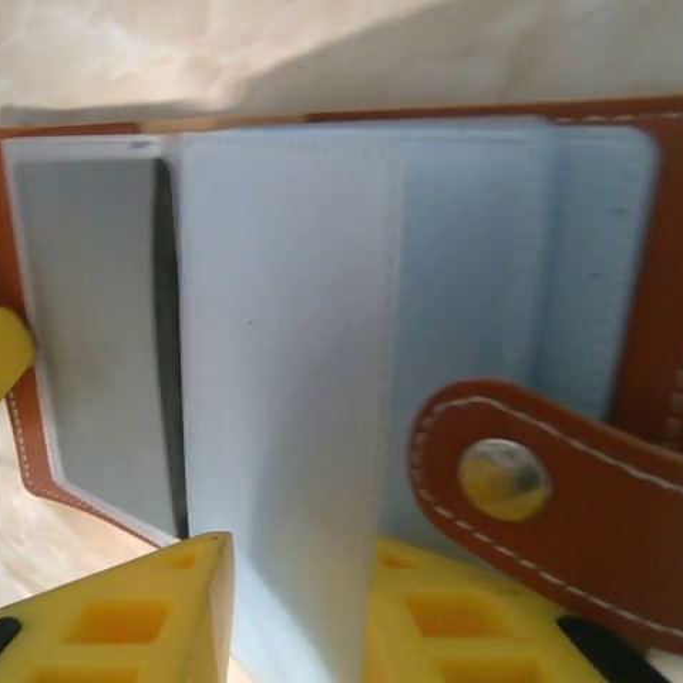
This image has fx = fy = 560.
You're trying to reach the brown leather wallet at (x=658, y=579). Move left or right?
Right

